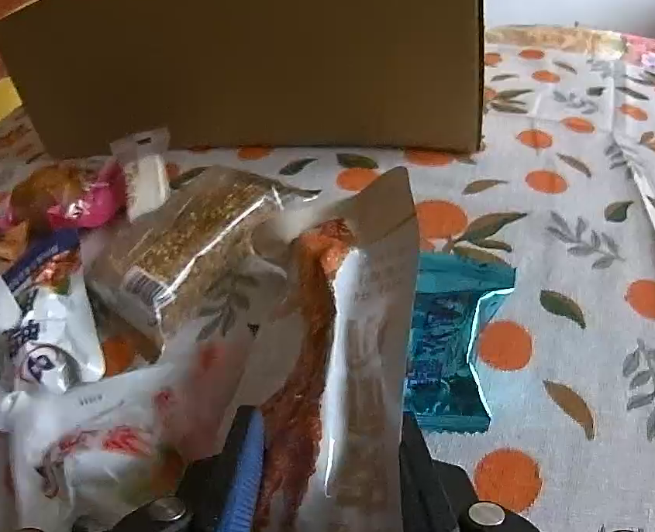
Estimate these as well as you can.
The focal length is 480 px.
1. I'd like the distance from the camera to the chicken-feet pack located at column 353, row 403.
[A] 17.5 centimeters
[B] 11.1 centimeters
B
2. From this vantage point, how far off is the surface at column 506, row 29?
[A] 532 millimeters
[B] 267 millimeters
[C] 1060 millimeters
C
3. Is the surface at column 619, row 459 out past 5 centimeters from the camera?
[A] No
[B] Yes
B
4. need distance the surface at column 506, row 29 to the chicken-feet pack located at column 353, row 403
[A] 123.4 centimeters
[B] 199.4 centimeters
A
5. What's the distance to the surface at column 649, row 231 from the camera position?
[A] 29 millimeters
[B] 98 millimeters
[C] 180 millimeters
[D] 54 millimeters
C
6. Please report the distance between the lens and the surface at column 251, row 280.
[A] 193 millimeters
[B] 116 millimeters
A
